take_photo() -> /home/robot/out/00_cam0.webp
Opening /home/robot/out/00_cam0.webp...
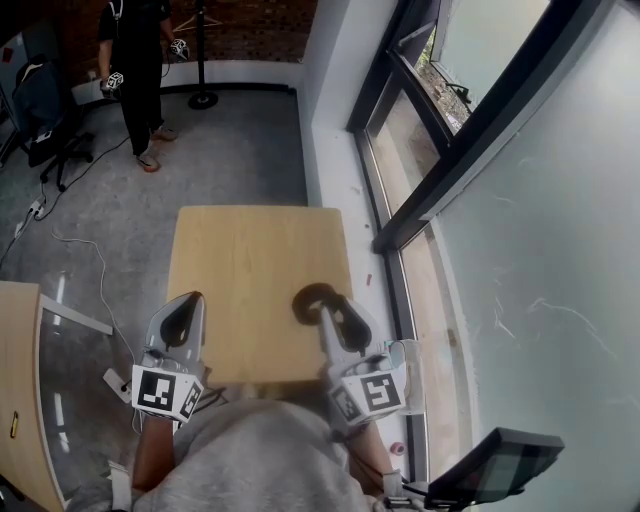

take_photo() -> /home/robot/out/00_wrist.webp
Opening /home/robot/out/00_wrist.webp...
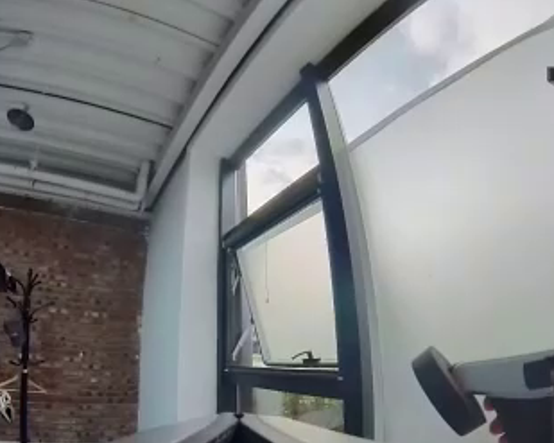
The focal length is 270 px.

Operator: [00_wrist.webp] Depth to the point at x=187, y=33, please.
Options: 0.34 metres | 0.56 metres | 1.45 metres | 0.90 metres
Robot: 1.45 metres
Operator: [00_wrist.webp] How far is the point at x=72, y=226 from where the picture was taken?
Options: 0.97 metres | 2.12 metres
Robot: 2.12 metres
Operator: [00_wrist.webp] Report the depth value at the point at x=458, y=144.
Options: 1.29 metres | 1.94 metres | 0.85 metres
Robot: 0.85 metres
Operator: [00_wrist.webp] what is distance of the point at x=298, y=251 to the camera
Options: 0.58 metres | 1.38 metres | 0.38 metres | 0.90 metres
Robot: 1.38 metres
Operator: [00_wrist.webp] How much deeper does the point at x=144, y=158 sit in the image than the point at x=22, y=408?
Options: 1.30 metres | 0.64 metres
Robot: 1.30 metres
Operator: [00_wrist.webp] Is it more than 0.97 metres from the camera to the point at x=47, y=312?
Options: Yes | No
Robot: Yes
